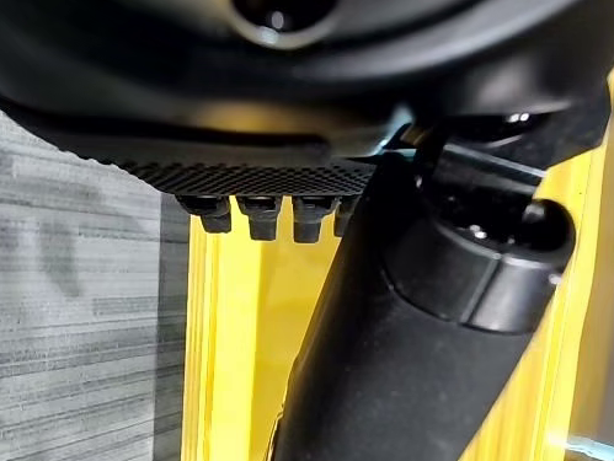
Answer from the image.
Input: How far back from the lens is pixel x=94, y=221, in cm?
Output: 56.5 centimetres.
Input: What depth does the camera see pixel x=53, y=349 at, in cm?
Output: 52.3 centimetres.
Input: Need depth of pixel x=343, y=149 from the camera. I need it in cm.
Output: 6.6 centimetres.
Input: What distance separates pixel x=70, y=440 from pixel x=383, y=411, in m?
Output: 0.671 metres.
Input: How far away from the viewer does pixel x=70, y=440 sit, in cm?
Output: 53.7 centimetres.
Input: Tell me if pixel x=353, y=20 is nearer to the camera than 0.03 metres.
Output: No.
